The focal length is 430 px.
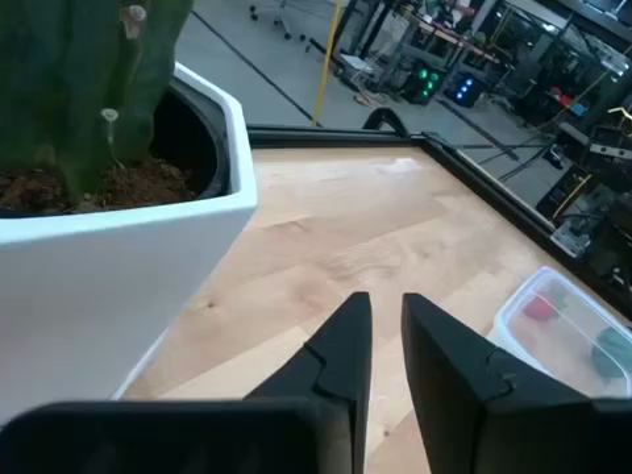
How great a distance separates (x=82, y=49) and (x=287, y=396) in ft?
0.335

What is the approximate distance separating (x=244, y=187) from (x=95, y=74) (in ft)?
0.167

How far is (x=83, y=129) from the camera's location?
0.397 ft

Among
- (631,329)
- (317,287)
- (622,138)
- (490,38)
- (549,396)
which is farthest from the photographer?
(490,38)

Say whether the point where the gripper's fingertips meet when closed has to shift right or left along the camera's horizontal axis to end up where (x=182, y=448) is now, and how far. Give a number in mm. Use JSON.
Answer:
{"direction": "left", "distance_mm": 31}

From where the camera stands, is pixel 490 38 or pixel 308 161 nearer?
pixel 308 161

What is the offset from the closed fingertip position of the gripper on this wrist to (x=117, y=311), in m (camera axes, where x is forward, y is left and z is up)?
(0.029, 0.080, -0.003)

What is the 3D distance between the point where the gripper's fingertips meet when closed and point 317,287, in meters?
0.234

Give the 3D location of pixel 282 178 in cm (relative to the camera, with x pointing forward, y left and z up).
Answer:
(45.1, 3.4, 6.1)

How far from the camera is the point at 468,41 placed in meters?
3.383

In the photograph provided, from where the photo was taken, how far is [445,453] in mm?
72

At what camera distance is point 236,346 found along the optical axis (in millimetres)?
264

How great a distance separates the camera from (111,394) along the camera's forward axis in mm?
186

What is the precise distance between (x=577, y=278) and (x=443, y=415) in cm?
69.2

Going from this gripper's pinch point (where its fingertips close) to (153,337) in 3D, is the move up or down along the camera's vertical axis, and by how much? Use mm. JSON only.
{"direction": "down", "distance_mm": 18}

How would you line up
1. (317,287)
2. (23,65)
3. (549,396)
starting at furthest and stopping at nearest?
(317,287)
(23,65)
(549,396)

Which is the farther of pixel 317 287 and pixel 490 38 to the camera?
pixel 490 38

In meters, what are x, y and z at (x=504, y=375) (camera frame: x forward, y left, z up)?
(0.062, -0.029, -0.021)

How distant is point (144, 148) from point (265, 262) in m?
0.180

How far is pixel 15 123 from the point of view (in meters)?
0.116

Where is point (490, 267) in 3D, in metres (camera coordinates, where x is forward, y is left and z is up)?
(0.513, -0.217, -0.039)

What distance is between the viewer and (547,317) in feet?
1.282

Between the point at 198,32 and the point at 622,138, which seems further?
the point at 198,32

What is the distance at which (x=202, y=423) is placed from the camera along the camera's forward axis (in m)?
0.036

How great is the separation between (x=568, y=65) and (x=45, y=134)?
154.91 inches

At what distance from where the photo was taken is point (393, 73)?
11.611 feet

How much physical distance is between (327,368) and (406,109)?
3610 mm
